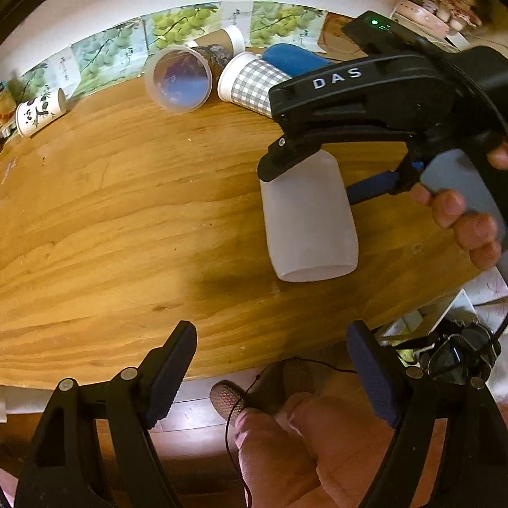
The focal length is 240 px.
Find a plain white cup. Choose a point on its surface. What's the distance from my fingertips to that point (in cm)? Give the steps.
Where the fingertips would meet: at (268, 324), depth: about 13.1 cm
Plain white cup: at (308, 219), depth: about 14.8 cm
Forward = object depth - fingertip depth = 14.8 - 13.1 = 1.7 cm
Right of the fingertips: about 2.5 cm
Down from the fingertips: about -6.1 cm
Straight-line distance = sqrt(forward^2 + right^2 + down^2) = sqrt(1.7^2 + 2.5^2 + (-6.1)^2) = 6.8 cm
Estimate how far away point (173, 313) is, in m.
0.17
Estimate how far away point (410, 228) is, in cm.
22.3
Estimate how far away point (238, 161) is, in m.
0.22
